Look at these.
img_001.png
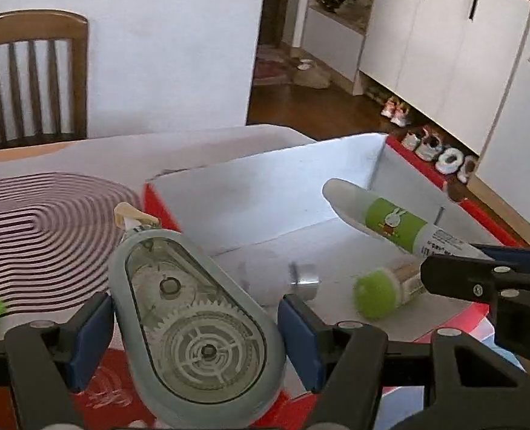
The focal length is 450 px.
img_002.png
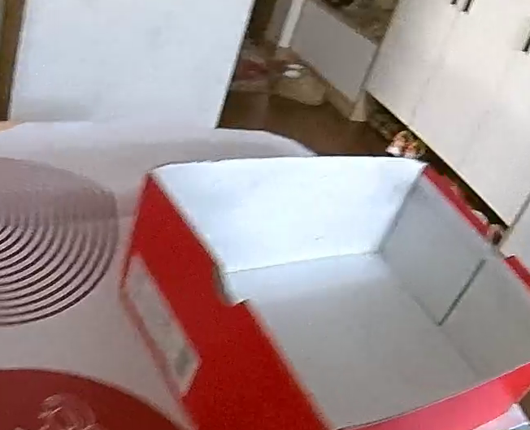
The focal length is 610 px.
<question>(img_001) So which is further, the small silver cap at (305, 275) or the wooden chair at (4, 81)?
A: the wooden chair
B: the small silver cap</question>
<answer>A</answer>
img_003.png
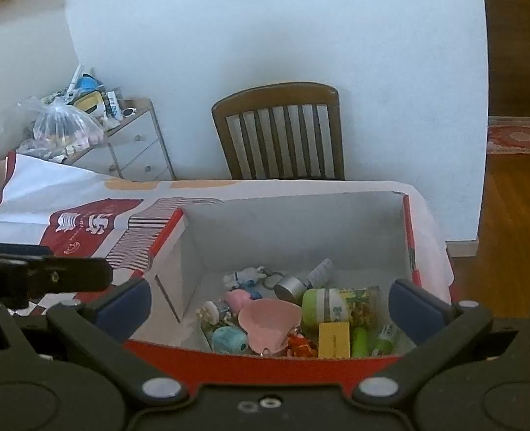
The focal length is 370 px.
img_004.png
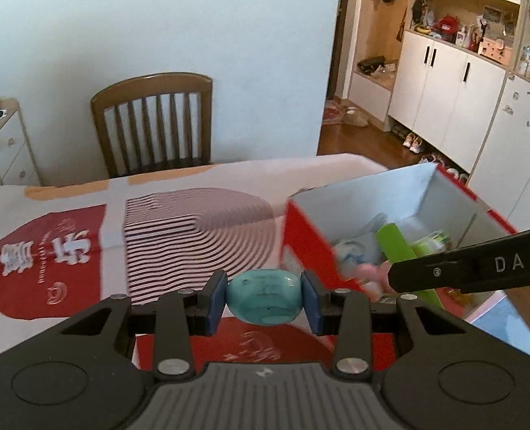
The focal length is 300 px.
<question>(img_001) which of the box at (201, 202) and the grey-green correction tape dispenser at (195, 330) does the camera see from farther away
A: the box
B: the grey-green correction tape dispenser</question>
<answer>A</answer>
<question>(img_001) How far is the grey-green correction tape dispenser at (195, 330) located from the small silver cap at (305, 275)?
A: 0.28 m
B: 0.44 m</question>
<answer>A</answer>
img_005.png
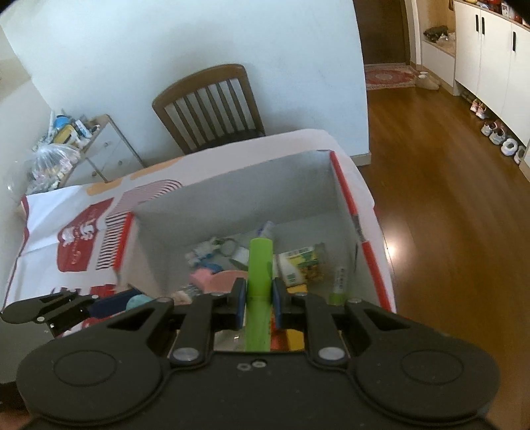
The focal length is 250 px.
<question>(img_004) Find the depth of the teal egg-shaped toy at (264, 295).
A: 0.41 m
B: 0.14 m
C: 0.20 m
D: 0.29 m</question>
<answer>B</answer>
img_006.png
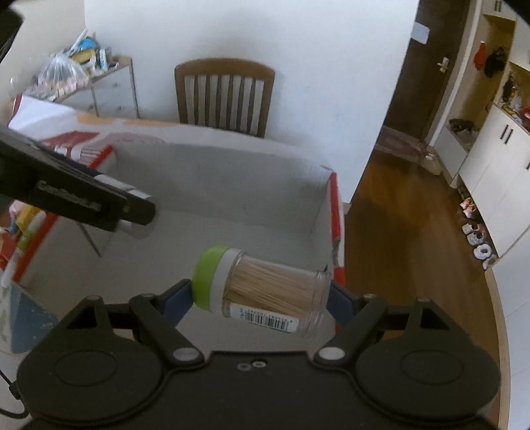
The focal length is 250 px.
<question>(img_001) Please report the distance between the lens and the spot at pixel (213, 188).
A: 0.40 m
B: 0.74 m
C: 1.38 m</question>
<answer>A</answer>
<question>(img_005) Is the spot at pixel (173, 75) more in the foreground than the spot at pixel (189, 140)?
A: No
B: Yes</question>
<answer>B</answer>
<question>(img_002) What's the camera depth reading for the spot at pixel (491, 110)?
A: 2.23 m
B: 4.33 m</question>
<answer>A</answer>
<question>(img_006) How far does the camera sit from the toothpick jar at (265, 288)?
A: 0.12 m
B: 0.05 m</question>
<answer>A</answer>
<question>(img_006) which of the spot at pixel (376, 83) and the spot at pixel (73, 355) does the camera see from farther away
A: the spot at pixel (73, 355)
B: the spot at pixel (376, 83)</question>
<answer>B</answer>
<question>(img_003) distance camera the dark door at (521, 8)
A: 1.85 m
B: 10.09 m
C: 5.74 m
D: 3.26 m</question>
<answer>A</answer>
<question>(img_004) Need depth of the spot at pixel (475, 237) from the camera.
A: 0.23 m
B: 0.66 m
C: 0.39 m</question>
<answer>C</answer>
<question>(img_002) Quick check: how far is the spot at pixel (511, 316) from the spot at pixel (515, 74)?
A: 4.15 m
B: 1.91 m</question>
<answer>B</answer>
